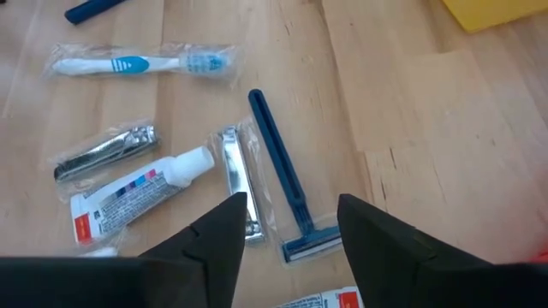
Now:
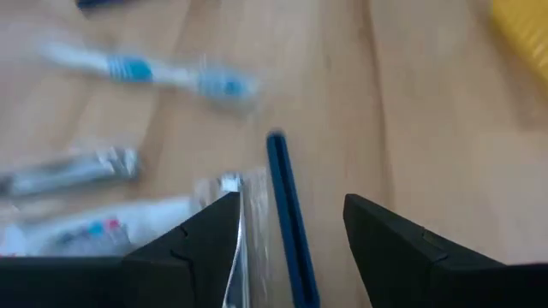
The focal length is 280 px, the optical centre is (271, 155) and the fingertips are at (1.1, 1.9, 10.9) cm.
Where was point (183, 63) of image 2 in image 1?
[173, 53]
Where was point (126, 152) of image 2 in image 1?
[146, 128]
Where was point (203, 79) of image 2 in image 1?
[191, 63]
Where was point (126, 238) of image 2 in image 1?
[164, 181]
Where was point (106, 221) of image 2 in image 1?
[146, 173]
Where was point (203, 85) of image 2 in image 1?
[192, 66]
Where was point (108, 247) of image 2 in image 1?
[153, 190]
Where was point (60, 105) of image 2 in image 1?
[82, 105]
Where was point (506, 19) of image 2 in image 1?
out of view
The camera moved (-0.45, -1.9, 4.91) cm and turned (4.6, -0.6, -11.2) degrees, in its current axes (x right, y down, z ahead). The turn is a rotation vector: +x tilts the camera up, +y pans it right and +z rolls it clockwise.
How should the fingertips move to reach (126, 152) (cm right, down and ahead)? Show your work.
Same point in image 1: (146, 128)
Lens distortion: small
With the camera's turn undone = (146, 128) rotated by (-4.6, 0.6, 11.2) degrees = (156, 127)
Parallax in x = 156 − 126 = 30 px
Pixels from centre = 156 − 271 = -115 px
Depth = (focal length × move right − pixels from centre × move ahead) ÷ parallax = (280 × (-0.45) − (-115) × 4.91) ÷ 30 = (-126 − (-564.65)) ÷ 30 = 438.65 ÷ 30 = 14.6 cm
Right of the camera = (x − centre x) × depth ÷ focal length = (126 − 271) × 14.6 ÷ 280 = -7.6 cm
Down from the camera = (y − centre y) × depth ÷ focal length = (152 − 155) × 14.6 ÷ 280 = -0.2 cm
Offset = (right, down, depth) − fingertips = (-7.6, -0.2, 14.6) − (1.1, 1.9, 10.9) = (-8.7, -2.1, 3.7) cm
Between the fingers? no
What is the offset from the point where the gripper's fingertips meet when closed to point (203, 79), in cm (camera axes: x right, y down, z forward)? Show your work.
Same point in image 1: (191, 63)
Lens distortion: small
With the camera's turn undone = (191, 63) rotated by (-4.6, 0.6, 11.2) degrees = (213, 74)
Parallax in x = 213 − 203 = 10 px
Pixels from centre = 213 − 271 = -58 px
Depth = (focal length × move right − pixels from centre × move ahead) ÷ parallax = (280 × (-0.45) − (-58) × 4.91) ÷ 10 = (-126 − (-284.78)) ÷ 10 = 158.78 ÷ 10 = 15.9 cm
Right of the camera = (x − centre x) × depth ÷ focal length = (203 − 271) × 15.9 ÷ 280 = -3.9 cm
Down from the camera = (y − centre y) × depth ÷ focal length = (79 − 155) × 15.9 ÷ 280 = -4.3 cm
Offset = (right, down, depth) − fingertips = (-3.9, -4.3, 15.9) − (1.1, 1.9, 10.9) = (-5.0, -6.2, 5.0) cm
Between the fingers? no
